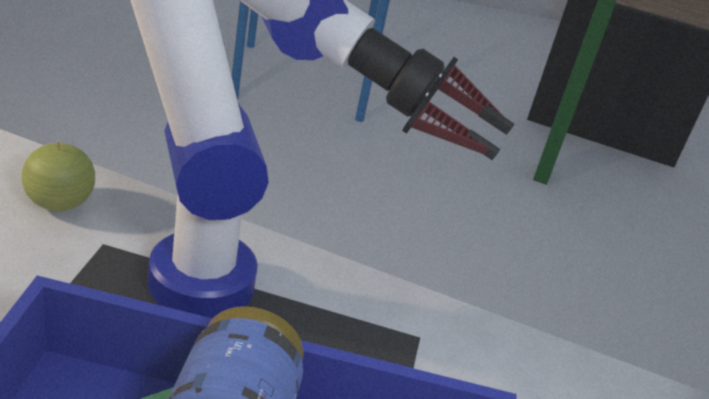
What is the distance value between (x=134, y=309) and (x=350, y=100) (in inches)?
77.06

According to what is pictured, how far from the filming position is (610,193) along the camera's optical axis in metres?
2.384

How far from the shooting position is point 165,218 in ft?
2.903

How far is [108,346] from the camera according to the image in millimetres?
684

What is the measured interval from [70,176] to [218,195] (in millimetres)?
214

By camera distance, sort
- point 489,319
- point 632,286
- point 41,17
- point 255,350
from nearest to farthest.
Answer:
point 255,350 < point 489,319 < point 632,286 < point 41,17

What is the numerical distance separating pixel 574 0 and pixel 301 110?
2.867 feet

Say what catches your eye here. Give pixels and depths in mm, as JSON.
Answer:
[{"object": "jar", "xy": [243, 359], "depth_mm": 562}]

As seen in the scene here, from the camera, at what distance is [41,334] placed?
0.680m

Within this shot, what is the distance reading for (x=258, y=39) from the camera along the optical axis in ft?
9.236

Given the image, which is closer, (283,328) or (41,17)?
(283,328)

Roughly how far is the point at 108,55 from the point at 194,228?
1942 millimetres

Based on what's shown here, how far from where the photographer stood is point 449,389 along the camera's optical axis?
65.1 centimetres

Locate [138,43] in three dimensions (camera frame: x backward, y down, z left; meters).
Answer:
(-2.617, -0.496, 0.690)

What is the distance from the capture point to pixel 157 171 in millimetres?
2055

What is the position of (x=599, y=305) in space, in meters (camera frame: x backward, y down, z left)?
(-1.934, 0.251, -0.577)

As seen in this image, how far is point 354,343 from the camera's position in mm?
779

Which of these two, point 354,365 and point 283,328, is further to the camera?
point 354,365
